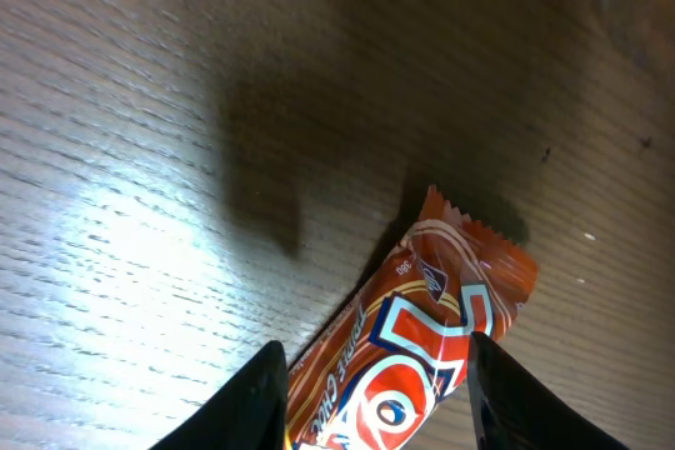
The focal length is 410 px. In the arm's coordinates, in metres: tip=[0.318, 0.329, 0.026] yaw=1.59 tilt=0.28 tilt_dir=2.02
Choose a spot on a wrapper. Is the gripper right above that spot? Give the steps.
Wrapper: pixel (380, 368)
Going straight down, the gripper lands at: (346, 318)
Error right in the image ~ 0.007 m
Error up in the image ~ -0.009 m
Image right, in the arm's axes = (cos(yaw), sin(yaw)) = (cos(1.59), sin(1.59)) = (-0.019, 1.000)
Image up, in the arm's axes = (-sin(yaw), cos(yaw)) = (-1.000, -0.019)
Move = error right * image right + error up * image up = 0.007 * (-0.019, 1.000) + (-0.009) * (-1.000, -0.019) = (0.009, 0.007) m
New position = tip + move = (0.318, 0.329) + (0.009, 0.007) = (0.327, 0.336) m
Distance to move = sqrt(0.009**2 + 0.007**2) = 0.011 m
Lined up (within 0.02 m)? 0.011 < 0.02, so yes
